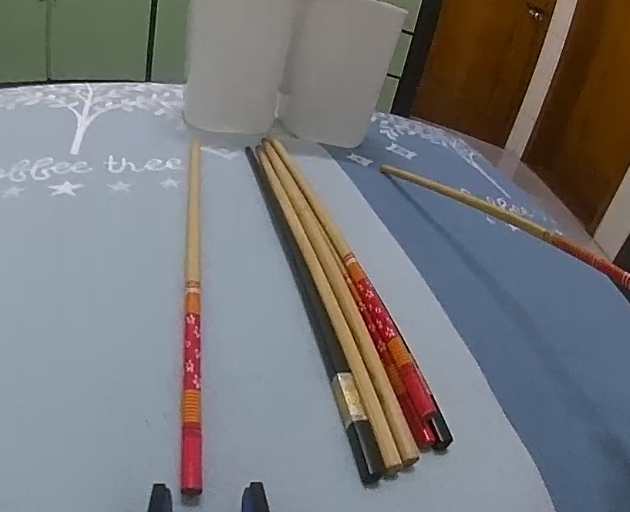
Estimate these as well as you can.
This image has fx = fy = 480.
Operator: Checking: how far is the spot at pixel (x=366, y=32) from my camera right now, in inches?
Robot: 12.4 in
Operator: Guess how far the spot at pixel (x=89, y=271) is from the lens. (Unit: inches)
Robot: 7.0 in
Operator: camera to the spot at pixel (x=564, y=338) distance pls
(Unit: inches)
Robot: 9.6 in
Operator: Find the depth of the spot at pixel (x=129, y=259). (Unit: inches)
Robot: 7.5 in
